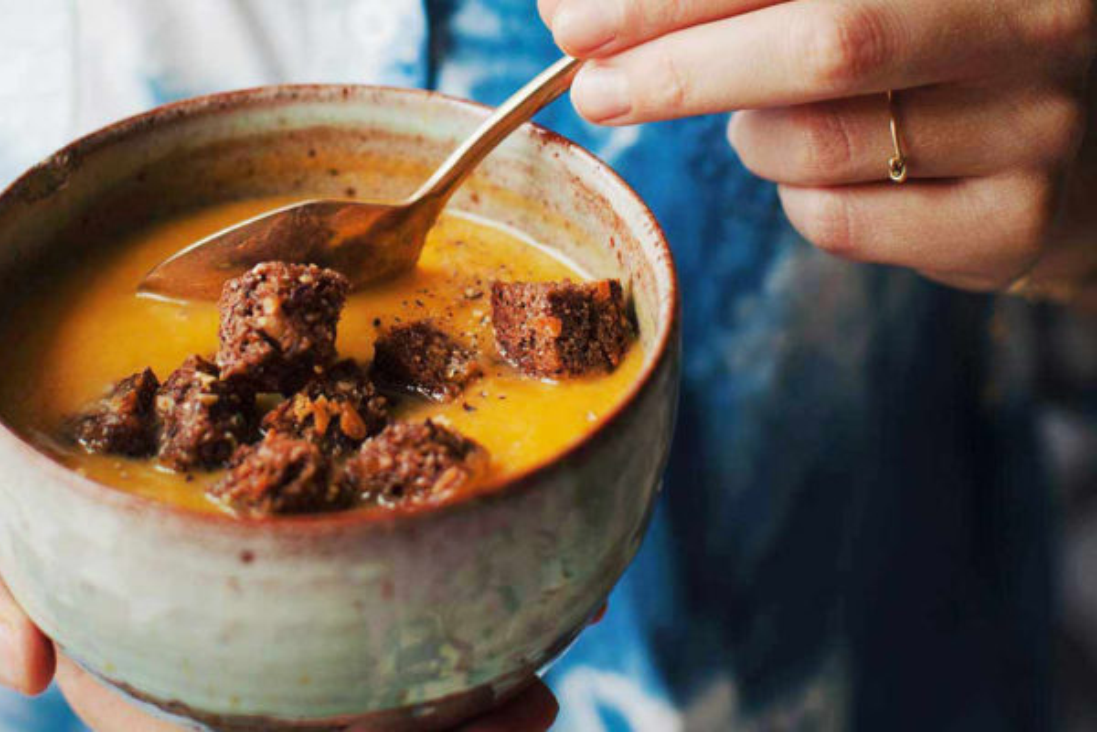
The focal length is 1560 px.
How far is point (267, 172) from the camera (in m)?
0.323
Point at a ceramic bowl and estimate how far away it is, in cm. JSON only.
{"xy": [324, 570], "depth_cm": 21.8}
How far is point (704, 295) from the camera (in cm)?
40.0
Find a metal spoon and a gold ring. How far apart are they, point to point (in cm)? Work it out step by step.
Metal spoon: at (350, 222), depth ~ 29.9 cm
Gold ring: at (898, 143), depth ~ 31.1 cm
Difference across the image ~ 11.0 cm
Depth difference = 31.1 - 29.9 = 1.2 cm
Straight-line distance = sqrt(difference across the image**2 + depth difference**2) = sqrt(11.0**2 + 1.2**2) = 11.1 cm
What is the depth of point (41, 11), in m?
0.412
